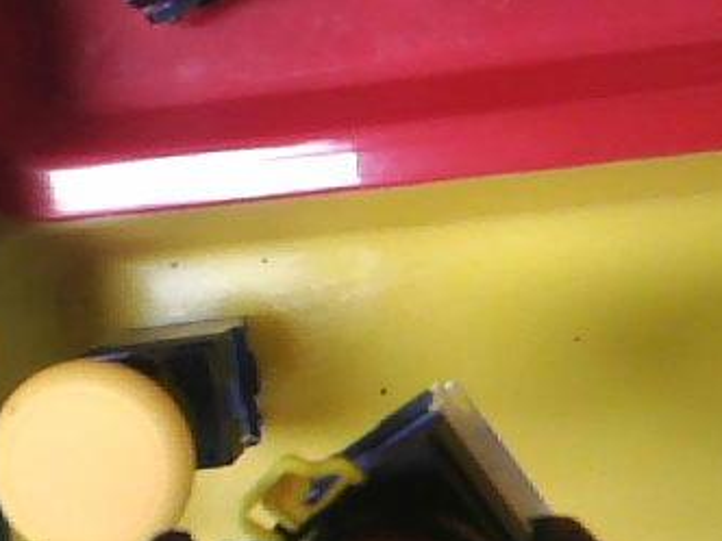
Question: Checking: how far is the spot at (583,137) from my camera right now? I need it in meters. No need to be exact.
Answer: 0.22 meters

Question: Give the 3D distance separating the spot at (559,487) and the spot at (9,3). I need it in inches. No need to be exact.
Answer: 7 inches

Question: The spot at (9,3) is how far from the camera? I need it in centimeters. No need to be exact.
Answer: 25 centimeters

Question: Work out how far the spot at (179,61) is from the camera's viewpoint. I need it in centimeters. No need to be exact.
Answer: 26 centimeters

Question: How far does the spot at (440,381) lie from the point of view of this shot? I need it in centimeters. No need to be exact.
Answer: 26 centimeters

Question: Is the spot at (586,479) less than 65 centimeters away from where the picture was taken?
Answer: Yes

